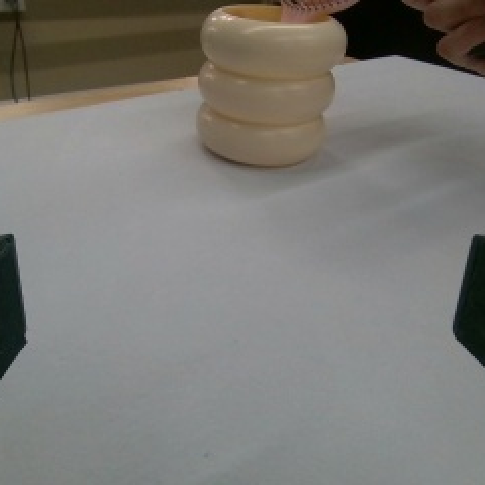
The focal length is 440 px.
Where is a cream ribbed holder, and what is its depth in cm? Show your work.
Pixel: (265, 75)
Opposite edges: (200, 72), (332, 99)
Size in the image = √((332 − 200)² + (99 − 72)²) = 135 px
Physical size ≈ 9.8 cm
Distance = focal length × physical size ÷ size in the image = 440 × 9.8 ÷ 135 = 31.9 cm
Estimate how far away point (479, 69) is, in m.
0.316
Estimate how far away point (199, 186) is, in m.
0.307
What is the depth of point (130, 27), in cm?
143.0
